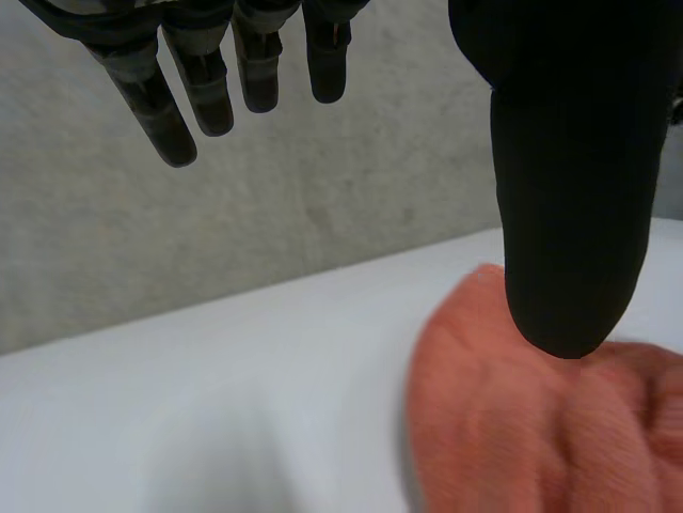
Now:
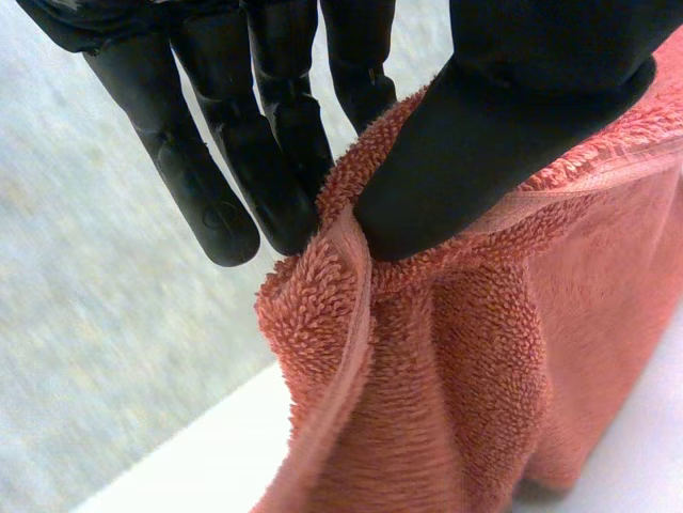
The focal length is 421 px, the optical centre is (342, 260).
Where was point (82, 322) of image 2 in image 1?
[120, 187]
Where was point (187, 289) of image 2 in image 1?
[217, 195]
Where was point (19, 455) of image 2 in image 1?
[32, 276]
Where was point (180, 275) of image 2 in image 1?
[216, 181]
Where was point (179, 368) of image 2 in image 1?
[186, 258]
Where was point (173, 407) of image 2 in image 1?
[168, 287]
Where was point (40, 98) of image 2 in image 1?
out of view
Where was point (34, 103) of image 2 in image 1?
out of view
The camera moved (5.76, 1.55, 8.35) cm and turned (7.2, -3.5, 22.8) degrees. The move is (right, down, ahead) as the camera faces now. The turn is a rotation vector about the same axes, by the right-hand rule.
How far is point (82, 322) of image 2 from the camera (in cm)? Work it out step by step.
Match in image 1: (120, 187)
Lens distortion: small
Without the rotation = (120, 187) rotated by (-7.2, 3.5, -22.8) degrees = (151, 324)
Shift in x = 151 - 82 = 69 px
Pixels from centre = 151 - 342 = -191 px
Depth = (focal length * move right - pixels from centre * move ahead) / shift = (421 * 5.76 - (-191) * 8.35) / 69 = (2424.96 - (-1594.85)) / 69 = 4019.81 / 69 = 58.3 cm
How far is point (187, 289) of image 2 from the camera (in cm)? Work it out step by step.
Match in image 1: (217, 195)
Lens distortion: small
Without the rotation = (217, 195) rotated by (-7.2, 3.5, -22.8) degrees = (240, 295)
Shift in x = 240 - 187 = 53 px
Pixels from centre = 240 - 342 = -102 px
Depth = (focal length * move right - pixels from centre * move ahead) / shift = (421 * 5.76 - (-102) * 8.35) / 53 = (2424.96 - (-851.7)) / 53 = 3276.66 / 53 = 61.8 cm
